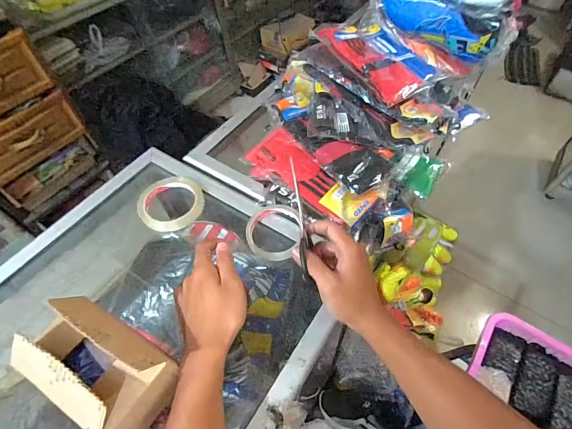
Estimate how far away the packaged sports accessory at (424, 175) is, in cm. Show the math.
Endpoints: (443, 160), (417, 197)
Real size ~ 8.0 cm
Apparent size = sqrt((443 - 417)**2 + (197 - 160)**2) = 45 px
Focal length ~ 340 px
Depth = focal length * real size / apparent size = 340 * 8.0 / 45 = 60.4 cm
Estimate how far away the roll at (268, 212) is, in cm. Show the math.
Endpoints: (274, 205), (274, 261)
Real size ~ 8.6 cm
Apparent size = 261 - 205 = 56 px
Depth = focal length * real size / apparent size = 340 * 8.6 / 56 = 52.2 cm
